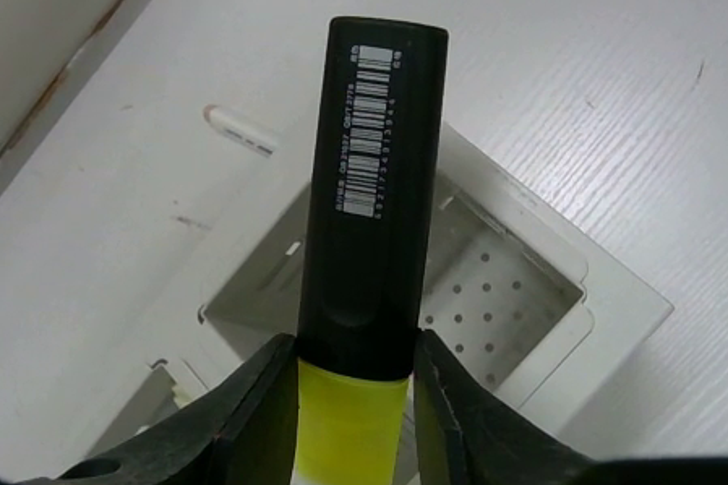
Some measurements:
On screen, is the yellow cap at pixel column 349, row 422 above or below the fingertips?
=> below
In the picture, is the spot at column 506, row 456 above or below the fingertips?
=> below
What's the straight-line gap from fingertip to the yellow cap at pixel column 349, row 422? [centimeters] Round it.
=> 2
